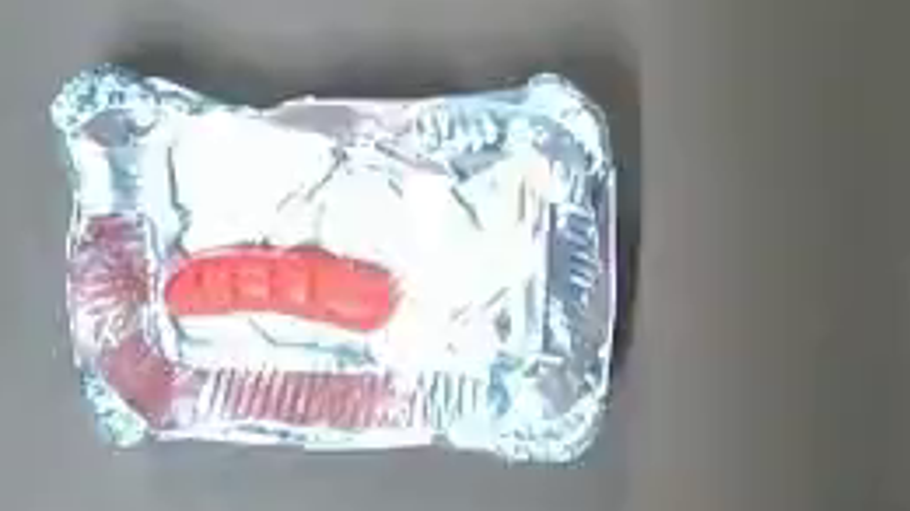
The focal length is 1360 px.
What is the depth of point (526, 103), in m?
0.540
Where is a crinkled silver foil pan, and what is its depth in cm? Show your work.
Position in the image: (530, 253)
Opposite edges: (66, 265), (616, 270)
Size in pixels = sqrt((616 - 66)**2 + (270 - 265)**2) = 550 px
Actual size ~ 22.7 cm
Depth = focal length * actual size / size in pixels = 1360 * 22.7 / 550 = 56.1 cm
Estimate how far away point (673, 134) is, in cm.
58.4
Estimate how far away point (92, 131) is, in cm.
55.2
